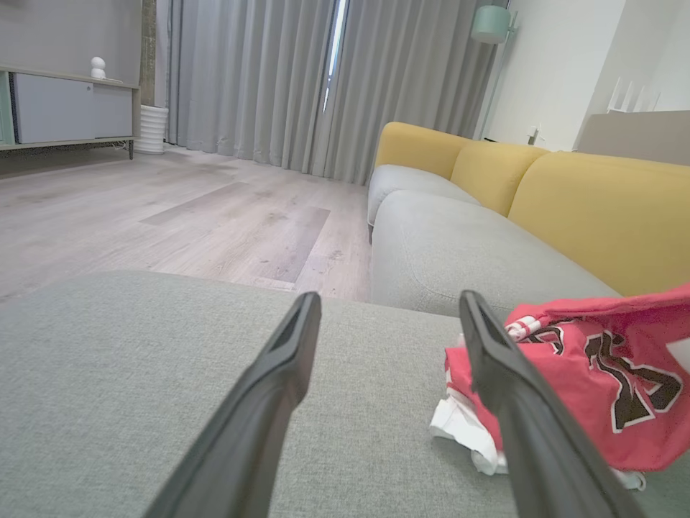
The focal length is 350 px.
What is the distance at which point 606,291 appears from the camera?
759mm

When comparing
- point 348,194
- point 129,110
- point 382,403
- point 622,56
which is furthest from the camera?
point 348,194

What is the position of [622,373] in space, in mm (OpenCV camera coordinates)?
(198, 82, 223)

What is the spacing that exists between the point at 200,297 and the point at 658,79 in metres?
2.19

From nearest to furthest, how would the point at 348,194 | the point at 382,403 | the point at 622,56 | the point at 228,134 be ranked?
the point at 382,403 → the point at 622,56 → the point at 348,194 → the point at 228,134

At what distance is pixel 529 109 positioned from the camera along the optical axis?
2.27 meters

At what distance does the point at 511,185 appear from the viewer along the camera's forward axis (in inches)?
63.85

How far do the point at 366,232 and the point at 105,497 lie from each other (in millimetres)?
1925

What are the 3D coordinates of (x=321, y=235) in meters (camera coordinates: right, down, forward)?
(-0.116, -0.119, 1.862)

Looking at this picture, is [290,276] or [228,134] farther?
[228,134]

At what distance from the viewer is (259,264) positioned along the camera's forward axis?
139.8 centimetres

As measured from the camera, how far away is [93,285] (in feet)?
1.31

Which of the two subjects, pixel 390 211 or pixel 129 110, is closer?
pixel 390 211

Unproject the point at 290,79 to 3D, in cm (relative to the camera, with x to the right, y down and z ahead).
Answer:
(-49.2, -165.7, 338.9)

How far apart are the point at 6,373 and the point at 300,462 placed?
0.22 meters

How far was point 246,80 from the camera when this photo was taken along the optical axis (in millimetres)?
3413

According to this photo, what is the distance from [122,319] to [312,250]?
4.260 feet

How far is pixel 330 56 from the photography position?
332.1 centimetres

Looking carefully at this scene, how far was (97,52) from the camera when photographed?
8.478 ft

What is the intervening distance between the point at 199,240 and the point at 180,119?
2.58 m

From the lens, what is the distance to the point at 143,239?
1.42m

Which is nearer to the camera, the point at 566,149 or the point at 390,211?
the point at 390,211

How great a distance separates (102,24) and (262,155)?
4.838 ft
